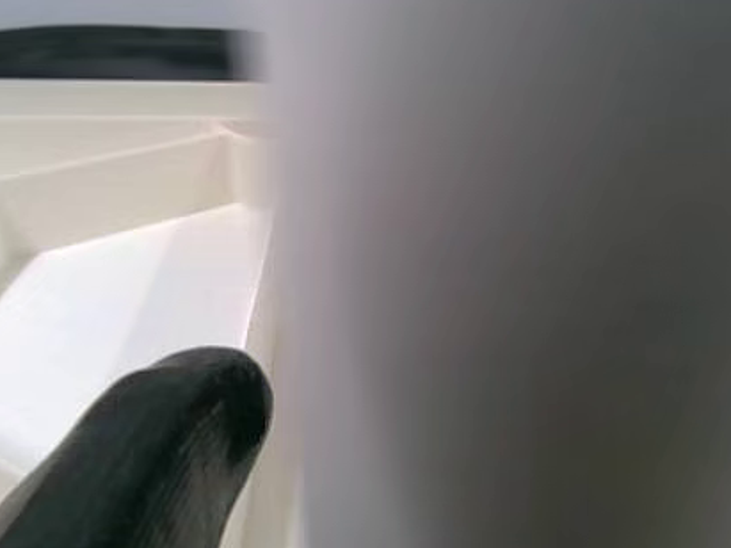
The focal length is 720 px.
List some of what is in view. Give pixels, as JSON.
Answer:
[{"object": "leg", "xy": [562, 319]}]

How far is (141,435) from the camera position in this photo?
0.229ft

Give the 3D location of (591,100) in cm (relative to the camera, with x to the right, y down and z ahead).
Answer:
(2.3, -1.7, 7.1)

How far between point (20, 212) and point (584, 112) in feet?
0.91

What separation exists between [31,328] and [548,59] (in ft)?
0.74

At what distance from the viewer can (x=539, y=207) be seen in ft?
0.24

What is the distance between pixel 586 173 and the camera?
0.235 feet

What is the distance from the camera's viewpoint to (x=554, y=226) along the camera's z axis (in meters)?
0.07

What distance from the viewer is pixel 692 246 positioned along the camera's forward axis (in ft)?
0.23

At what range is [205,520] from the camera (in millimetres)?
78

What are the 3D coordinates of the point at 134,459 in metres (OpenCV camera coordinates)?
(-0.021, 0.017, 0.067)

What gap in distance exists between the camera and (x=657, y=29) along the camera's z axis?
6.6cm

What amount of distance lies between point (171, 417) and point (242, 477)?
23mm

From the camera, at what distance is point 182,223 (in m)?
0.33
